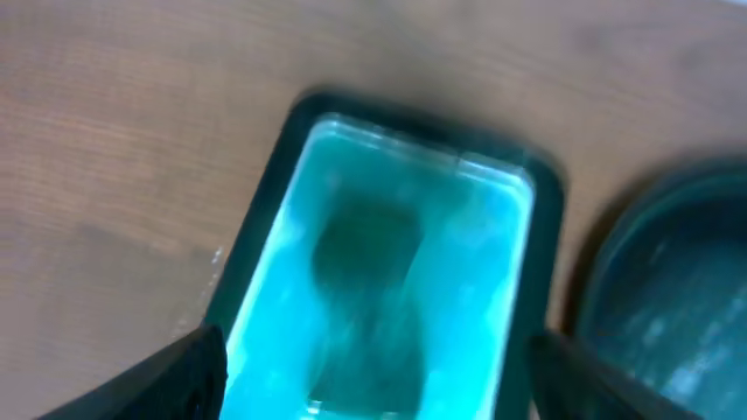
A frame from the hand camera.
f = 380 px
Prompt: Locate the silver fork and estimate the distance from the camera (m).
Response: I can't tell, because I don't see any silver fork.

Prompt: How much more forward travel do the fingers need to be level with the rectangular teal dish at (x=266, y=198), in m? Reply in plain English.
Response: 0.159 meters more.

